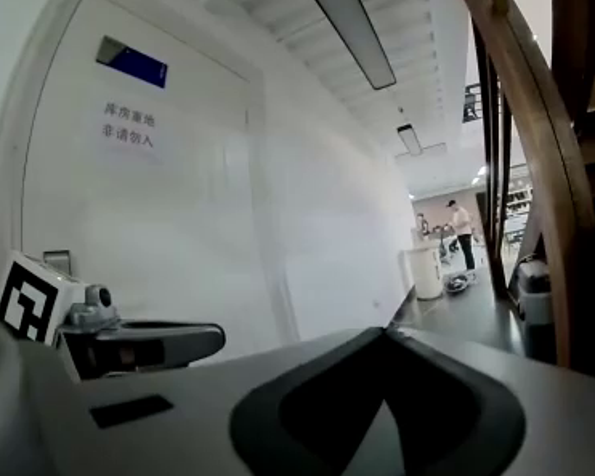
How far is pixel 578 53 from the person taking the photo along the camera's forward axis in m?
0.237

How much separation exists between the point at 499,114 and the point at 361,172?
1.683 m

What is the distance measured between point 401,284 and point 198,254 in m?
2.905

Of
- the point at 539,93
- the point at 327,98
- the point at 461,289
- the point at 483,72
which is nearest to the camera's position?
the point at 539,93

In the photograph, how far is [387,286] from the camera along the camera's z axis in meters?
2.604

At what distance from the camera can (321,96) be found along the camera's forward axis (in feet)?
6.546

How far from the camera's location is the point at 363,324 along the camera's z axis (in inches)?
76.10

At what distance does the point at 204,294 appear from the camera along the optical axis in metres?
0.927

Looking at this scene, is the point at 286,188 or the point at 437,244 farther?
the point at 437,244

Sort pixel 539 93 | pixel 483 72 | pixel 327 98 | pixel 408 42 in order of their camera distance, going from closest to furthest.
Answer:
pixel 539 93 → pixel 483 72 → pixel 408 42 → pixel 327 98

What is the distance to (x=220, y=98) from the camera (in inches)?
42.53

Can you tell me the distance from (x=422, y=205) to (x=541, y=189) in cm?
484.8

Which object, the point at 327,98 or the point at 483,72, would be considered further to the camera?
the point at 327,98

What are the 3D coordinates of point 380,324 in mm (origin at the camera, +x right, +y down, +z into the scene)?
(769, 871, 2243)

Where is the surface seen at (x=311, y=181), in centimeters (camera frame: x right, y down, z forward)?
(8.9, -38.4, 166.4)

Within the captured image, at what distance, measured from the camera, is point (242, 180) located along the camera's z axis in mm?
1163

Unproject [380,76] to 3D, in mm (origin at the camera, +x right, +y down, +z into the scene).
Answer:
(545, -1206, 1489)

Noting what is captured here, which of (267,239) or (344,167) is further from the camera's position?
(344,167)

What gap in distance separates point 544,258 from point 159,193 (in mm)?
1836

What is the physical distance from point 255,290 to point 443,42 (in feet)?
7.218

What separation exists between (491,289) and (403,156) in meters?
3.036

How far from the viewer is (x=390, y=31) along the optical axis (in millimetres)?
1366

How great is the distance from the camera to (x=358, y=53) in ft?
4.161
